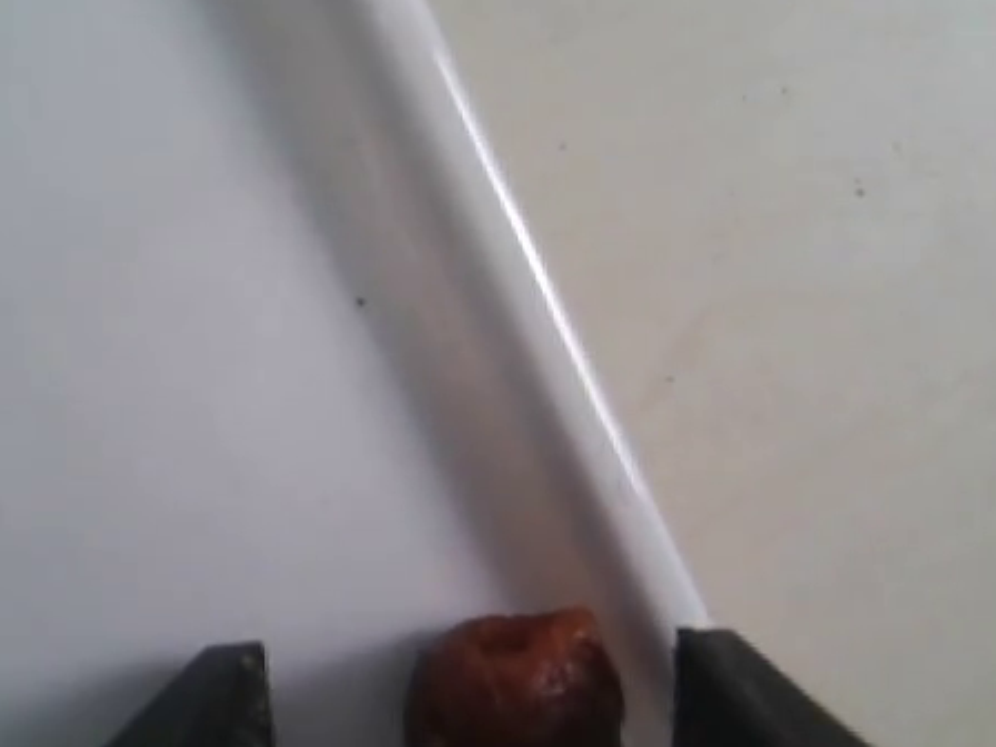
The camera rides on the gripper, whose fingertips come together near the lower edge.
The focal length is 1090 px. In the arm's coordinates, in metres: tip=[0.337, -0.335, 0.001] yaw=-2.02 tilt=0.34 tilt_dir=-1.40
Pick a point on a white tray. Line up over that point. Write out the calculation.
White tray: pixel (16, 343)
Where the gripper would land: (469, 717)
Offset right in the image: about -0.045 m
Offset up in the image: about 0.041 m
Image right, in the arm's axes = (cos(yaw), sin(yaw)) = (cos(-2.02), sin(-2.02)) = (-0.434, -0.901)
Image up, in the arm's axes = (-sin(yaw), cos(yaw)) = (0.901, -0.434)
Move = offset right * image right + offset up * image up = -0.045 * (-0.434, -0.901) + 0.041 * (0.901, -0.434) = (0.056, 0.023) m
New position = tip + move = (0.337, -0.335) + (0.056, 0.023) = (0.393, -0.312) m
Length of the move = sqrt(0.056^2 + 0.023^2) = 0.061 m
Lined up before the move (within 0.02 m)? 0.061 >= 0.02, so no
